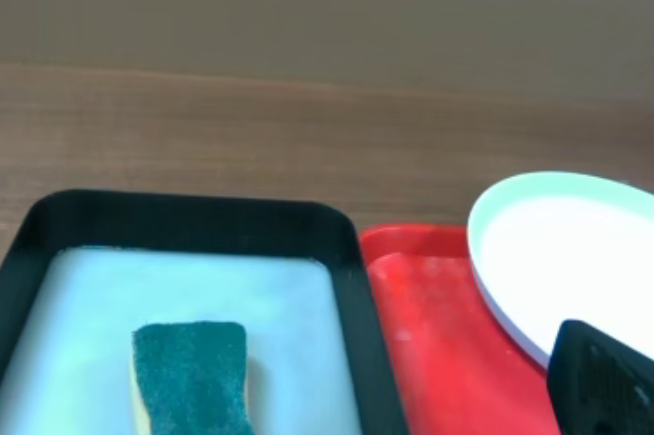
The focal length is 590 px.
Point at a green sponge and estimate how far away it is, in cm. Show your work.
Location: (188, 354)
Endpoints: (142, 401), (242, 395)
Size in the image = sqrt((242 - 142)^2 + (401 - 395)^2) = 100 px
Physical size ≈ 4.2 cm
Distance = focal length * physical size / size in the image = 590 * 4.2 / 100 = 24.8 cm
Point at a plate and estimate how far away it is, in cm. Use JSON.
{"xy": [592, 253], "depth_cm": 38.2}
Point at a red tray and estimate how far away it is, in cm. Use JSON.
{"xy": [470, 383], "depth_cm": 29.8}
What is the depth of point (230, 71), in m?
0.62
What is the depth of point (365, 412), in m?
0.27
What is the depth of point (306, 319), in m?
0.32
